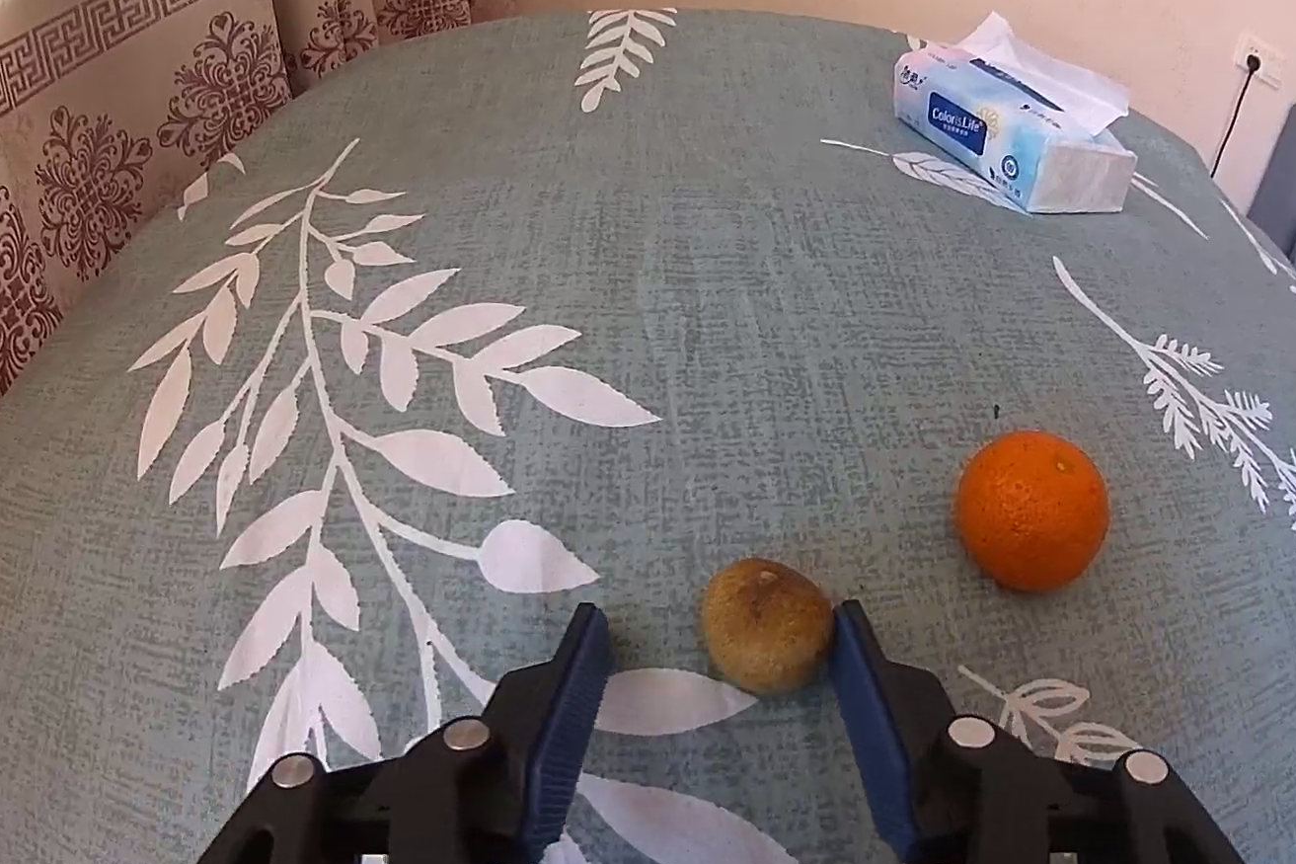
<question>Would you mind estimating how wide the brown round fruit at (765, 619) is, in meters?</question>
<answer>0.026 meters</answer>
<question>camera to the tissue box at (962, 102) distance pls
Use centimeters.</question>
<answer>26.0 centimeters</answer>
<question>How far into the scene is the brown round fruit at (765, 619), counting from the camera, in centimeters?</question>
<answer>11.1 centimeters</answer>
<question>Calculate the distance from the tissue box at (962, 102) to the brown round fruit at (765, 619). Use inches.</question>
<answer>11.4 inches</answer>
